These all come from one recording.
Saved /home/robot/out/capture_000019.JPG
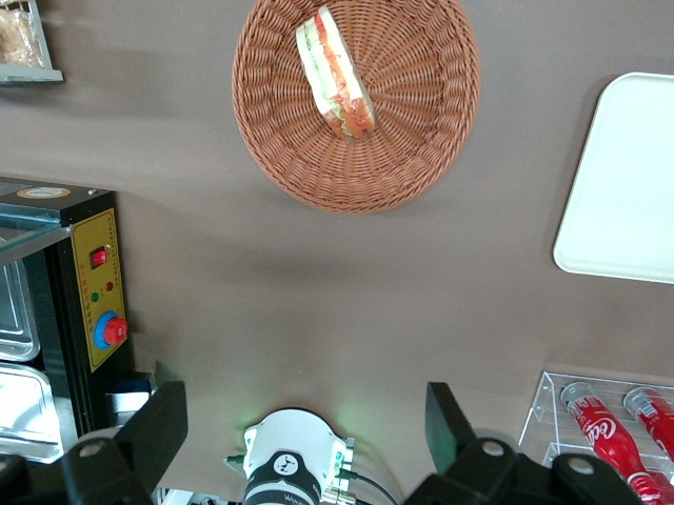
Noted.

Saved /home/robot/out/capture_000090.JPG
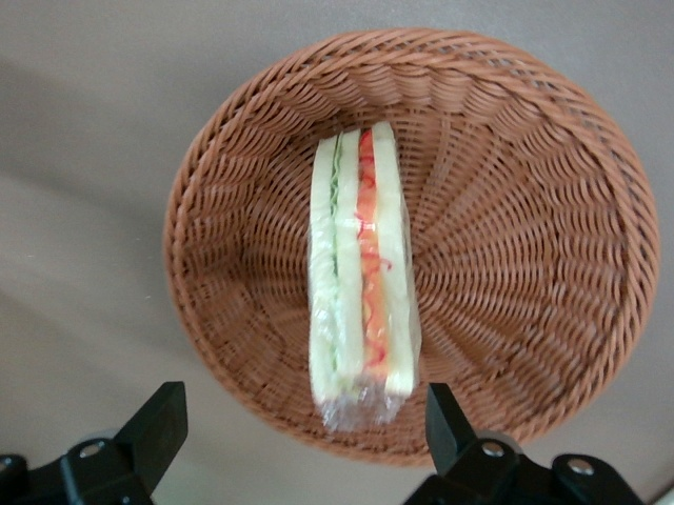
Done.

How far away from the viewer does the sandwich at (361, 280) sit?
19.5 centimetres

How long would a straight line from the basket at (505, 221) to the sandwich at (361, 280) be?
12.5 centimetres

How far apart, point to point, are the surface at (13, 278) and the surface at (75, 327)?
6.6 centimetres

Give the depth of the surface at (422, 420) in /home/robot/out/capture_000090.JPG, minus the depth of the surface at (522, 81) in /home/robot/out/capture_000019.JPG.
-19.0 centimetres

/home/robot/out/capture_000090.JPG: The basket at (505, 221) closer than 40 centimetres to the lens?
yes

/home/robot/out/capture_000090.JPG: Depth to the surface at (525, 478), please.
9.9 centimetres

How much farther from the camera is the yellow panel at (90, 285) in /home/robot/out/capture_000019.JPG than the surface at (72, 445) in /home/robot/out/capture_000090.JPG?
13.9 centimetres

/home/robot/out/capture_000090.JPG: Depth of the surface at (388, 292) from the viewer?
19.5 centimetres

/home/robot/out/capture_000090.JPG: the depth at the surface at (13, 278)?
35.4 centimetres

